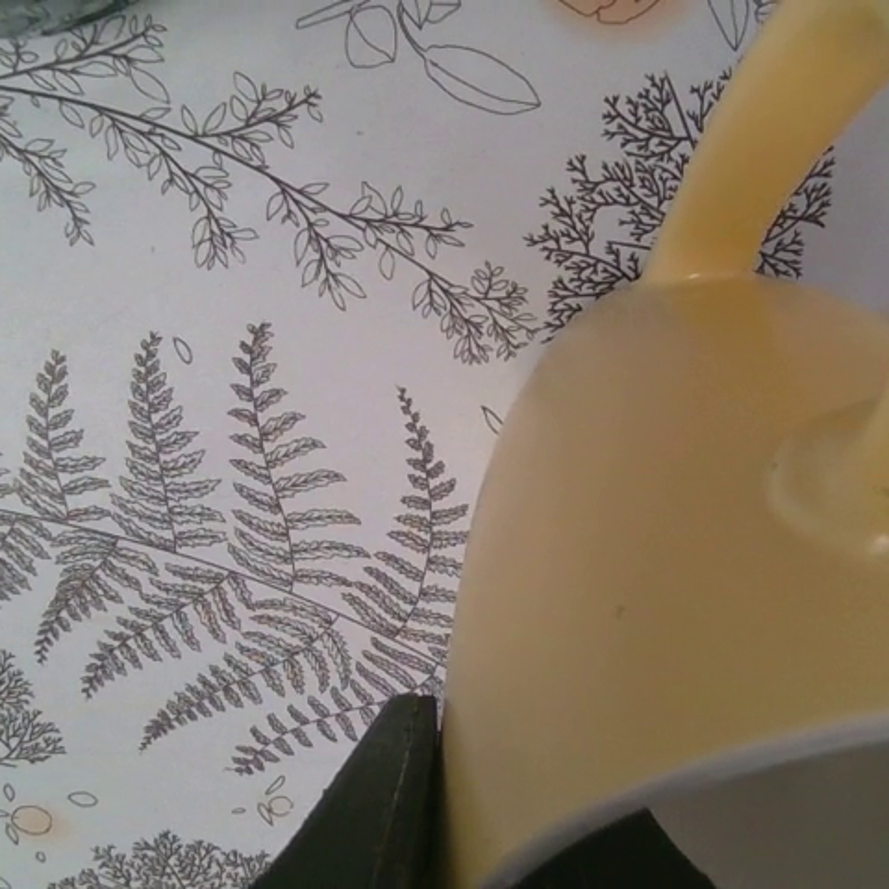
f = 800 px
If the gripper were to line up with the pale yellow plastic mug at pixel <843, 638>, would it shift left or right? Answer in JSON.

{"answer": "right"}

